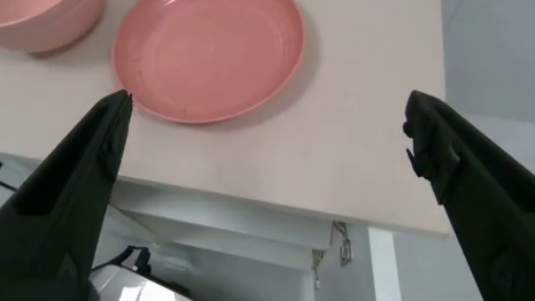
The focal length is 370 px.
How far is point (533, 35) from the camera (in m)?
0.783
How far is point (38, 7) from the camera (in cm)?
37.8
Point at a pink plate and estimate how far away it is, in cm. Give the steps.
Pixel: (208, 48)
Opposite edges: (114, 45), (303, 45)
Apparent size = 303 − 114 = 189 px
True size ≈ 16.6 cm
Depth = focal length × true size ÷ apparent size = 370 × 16.6 ÷ 189 = 32.5 cm
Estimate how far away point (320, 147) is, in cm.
27.9
